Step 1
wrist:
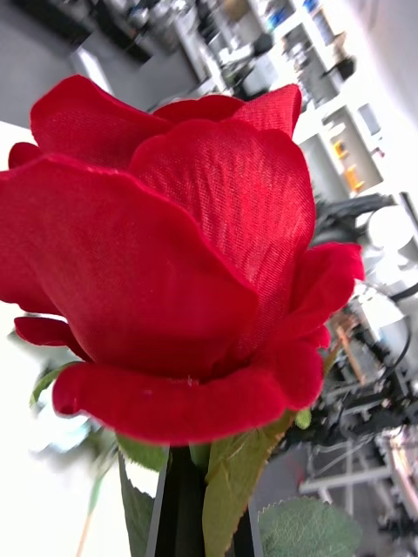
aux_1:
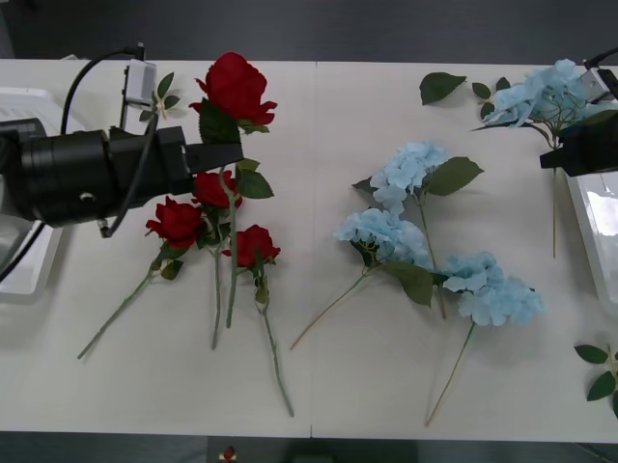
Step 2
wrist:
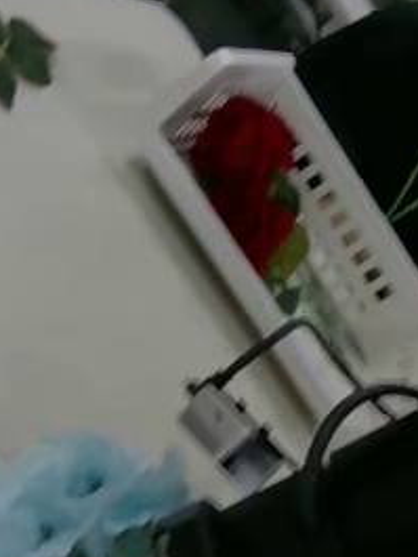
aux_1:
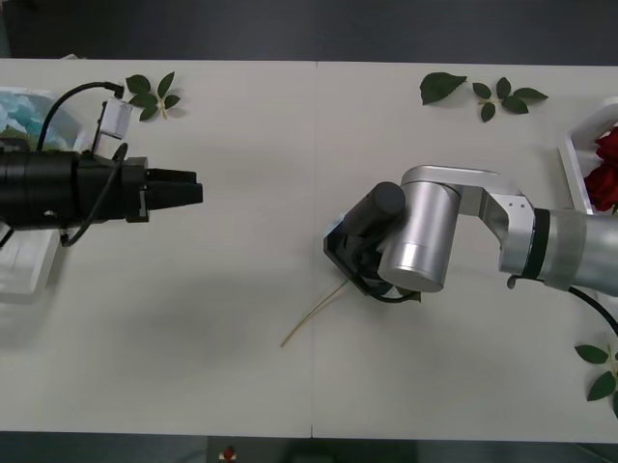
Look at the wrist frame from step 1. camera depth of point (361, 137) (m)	4.93
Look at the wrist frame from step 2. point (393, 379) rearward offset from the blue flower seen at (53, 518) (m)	0.51
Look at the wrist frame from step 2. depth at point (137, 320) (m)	0.62
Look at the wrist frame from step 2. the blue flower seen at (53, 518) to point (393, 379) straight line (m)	0.58
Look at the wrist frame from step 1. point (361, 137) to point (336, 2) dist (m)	1.93
